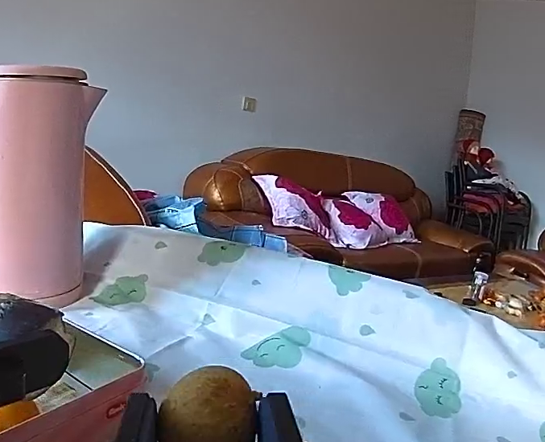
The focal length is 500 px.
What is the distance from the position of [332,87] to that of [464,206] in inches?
59.34

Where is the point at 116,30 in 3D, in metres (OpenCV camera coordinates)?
(-0.823, -1.074, 2.498)

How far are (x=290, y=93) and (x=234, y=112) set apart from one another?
1.525 feet

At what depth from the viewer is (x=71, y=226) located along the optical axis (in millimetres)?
445

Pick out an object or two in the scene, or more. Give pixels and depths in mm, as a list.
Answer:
- round brown fruit [208, 431]: 107 mm

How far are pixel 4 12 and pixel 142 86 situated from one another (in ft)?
2.926

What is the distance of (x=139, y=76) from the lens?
2636mm

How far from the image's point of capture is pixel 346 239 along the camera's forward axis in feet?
8.980

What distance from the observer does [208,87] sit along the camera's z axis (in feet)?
9.567

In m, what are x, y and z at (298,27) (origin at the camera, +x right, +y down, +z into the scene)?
(0.206, -1.338, 3.237)

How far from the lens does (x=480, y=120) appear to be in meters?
4.471

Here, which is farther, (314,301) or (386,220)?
(386,220)

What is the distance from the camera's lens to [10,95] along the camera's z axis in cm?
37.9

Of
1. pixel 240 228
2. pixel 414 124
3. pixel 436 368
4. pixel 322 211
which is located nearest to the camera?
pixel 436 368

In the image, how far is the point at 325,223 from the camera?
106.08 inches

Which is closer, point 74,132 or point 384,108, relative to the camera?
point 74,132

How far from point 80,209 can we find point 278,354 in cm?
23.5

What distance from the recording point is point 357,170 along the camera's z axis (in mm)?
3448
